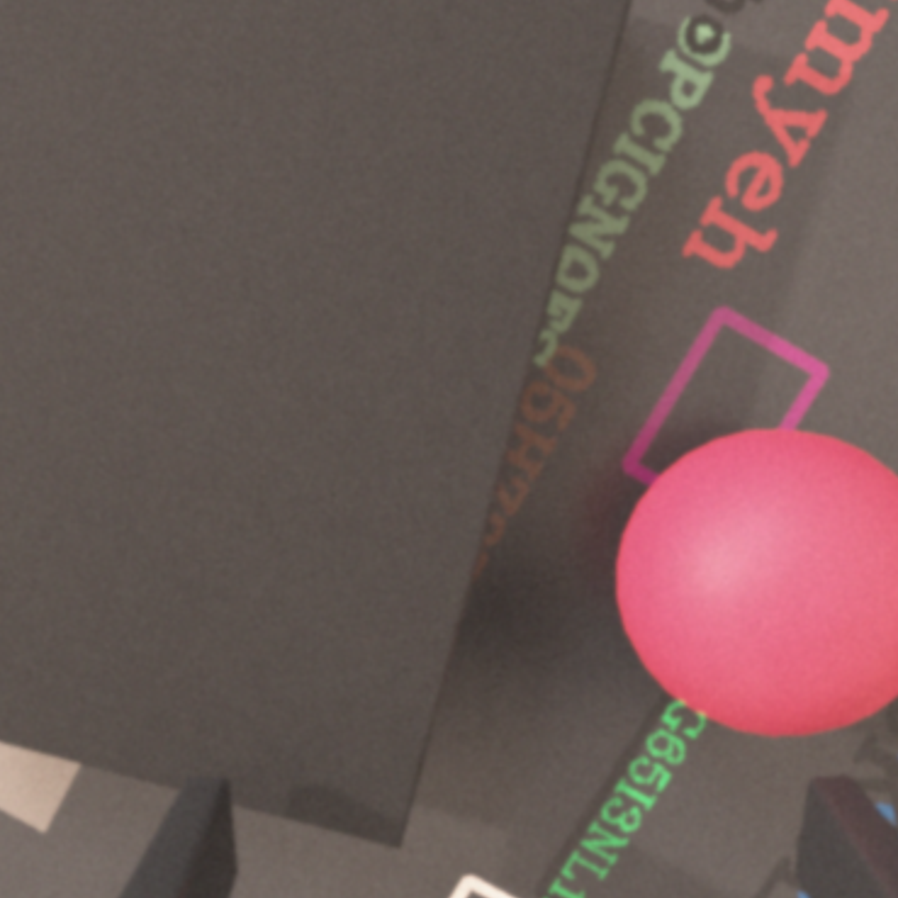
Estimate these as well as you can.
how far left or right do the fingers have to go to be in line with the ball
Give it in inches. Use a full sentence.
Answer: Measured left/right from the fingertips, the ball sits 1.2 in right.
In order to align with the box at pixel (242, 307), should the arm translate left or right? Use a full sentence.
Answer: Measured against the claw, the box lies left.
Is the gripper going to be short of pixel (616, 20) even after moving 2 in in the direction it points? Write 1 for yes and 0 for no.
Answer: 0
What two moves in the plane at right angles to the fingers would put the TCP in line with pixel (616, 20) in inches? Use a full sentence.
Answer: To point right at pixel (616, 20), I need to shift 0.4 in right and 4.1 in up.
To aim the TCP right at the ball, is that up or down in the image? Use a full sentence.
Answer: Judging by the wrist camera, the tool tip reaches alignment with the ball by moving up.
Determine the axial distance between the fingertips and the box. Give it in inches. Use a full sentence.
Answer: Measured along the approach axis, the fingertips are short of the box by 0.8 in.
